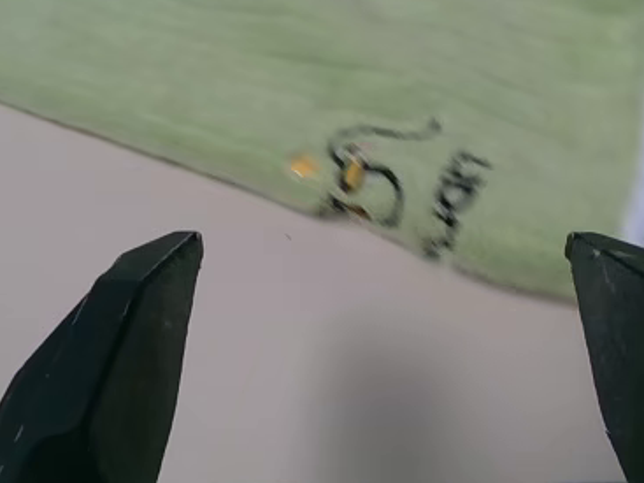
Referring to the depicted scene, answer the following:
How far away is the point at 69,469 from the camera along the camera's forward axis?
77mm

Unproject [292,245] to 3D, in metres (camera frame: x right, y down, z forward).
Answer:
(-0.009, 0.001, 0.214)

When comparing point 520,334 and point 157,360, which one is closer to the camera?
point 157,360

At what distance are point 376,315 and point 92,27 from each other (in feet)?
0.54

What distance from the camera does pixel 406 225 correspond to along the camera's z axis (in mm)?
201

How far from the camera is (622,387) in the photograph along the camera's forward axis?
103 mm

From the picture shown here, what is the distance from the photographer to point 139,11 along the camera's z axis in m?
0.26

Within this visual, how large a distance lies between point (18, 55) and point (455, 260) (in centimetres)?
19.6

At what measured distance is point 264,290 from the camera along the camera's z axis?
209 millimetres

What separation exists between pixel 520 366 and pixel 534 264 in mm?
27

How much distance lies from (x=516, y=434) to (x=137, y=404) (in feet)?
0.38

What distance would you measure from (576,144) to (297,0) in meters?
0.11

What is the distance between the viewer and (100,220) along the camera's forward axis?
232 millimetres

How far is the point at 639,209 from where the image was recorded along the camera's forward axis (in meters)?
0.18

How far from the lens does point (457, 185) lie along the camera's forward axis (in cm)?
19.7

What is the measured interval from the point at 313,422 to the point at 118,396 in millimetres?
109

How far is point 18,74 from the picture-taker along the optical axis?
0.885ft

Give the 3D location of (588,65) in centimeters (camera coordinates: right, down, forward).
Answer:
(8.3, -5.4, 21.2)

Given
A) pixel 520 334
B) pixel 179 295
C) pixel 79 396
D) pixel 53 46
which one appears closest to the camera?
pixel 79 396

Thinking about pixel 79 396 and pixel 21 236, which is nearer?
pixel 79 396

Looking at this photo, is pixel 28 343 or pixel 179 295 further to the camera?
pixel 28 343

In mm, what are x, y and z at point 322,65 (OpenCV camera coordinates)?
(0, -60, 234)

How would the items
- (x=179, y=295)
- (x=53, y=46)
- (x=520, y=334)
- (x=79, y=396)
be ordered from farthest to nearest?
(x=53, y=46) → (x=520, y=334) → (x=179, y=295) → (x=79, y=396)
